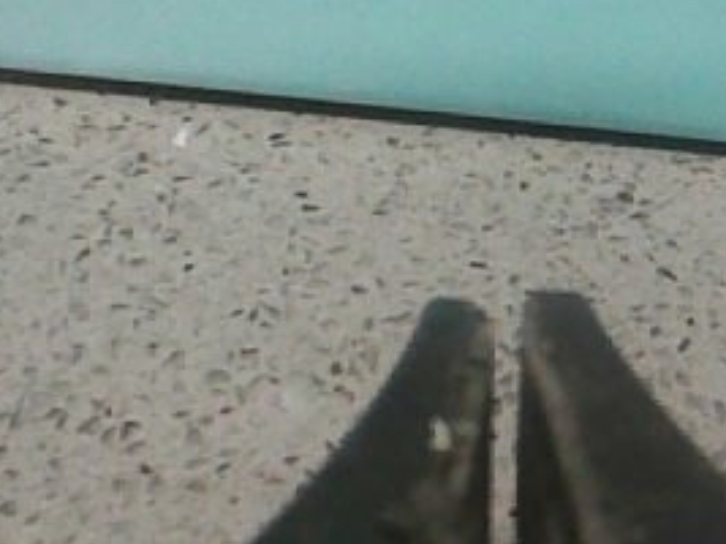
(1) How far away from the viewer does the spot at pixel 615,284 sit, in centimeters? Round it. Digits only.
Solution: 20
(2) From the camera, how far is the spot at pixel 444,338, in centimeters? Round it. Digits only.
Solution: 10
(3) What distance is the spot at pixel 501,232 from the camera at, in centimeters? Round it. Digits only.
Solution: 20
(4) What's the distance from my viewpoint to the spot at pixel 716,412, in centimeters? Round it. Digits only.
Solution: 18
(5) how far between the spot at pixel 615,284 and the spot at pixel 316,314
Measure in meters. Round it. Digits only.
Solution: 0.04
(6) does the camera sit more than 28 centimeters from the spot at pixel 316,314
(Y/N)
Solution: N
